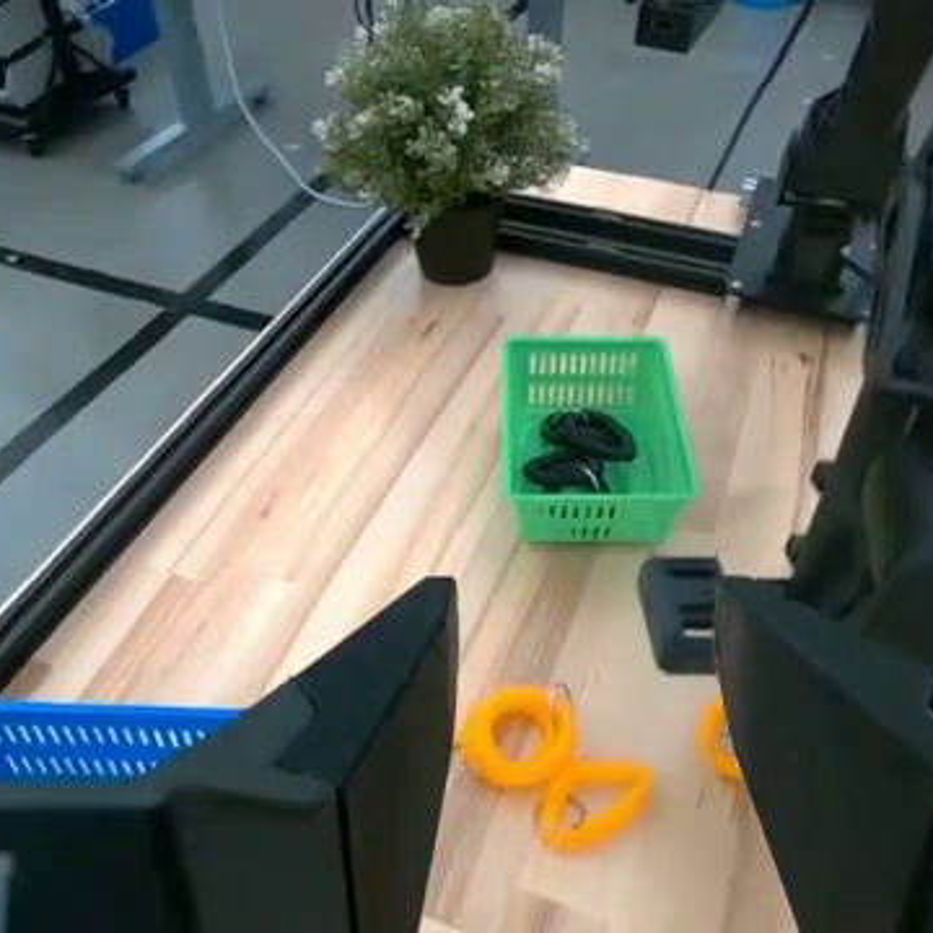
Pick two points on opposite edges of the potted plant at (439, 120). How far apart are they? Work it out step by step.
True size: about 16.3 cm
Opposite edges: (346, 47), (525, 188)
Size in the image = sqrt((525 - 346)^2 + (188 - 47)^2) = 228 px
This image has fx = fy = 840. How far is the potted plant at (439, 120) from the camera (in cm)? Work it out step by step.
Distance from the camera = focal length * true size / size in the image = 840 * 16.3 / 228 = 60.1 cm
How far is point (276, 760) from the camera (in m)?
0.062
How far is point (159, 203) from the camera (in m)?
2.472
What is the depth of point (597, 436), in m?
0.574
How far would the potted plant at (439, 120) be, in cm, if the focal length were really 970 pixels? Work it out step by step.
Distance from the camera = focal length * true size / size in the image = 970 * 16.3 / 228 = 69.3 cm
